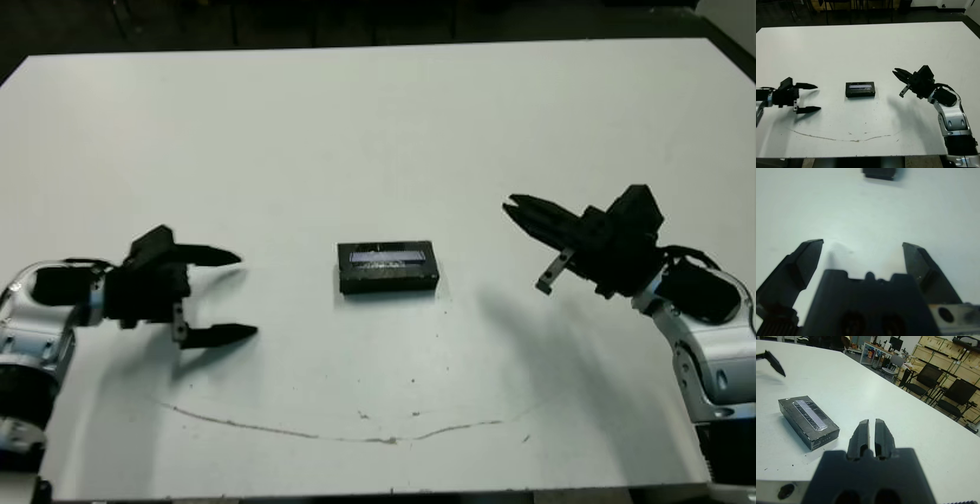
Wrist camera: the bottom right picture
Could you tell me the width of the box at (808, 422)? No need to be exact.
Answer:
Probably around 6 centimetres.
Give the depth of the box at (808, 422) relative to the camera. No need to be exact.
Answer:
19 centimetres or so.
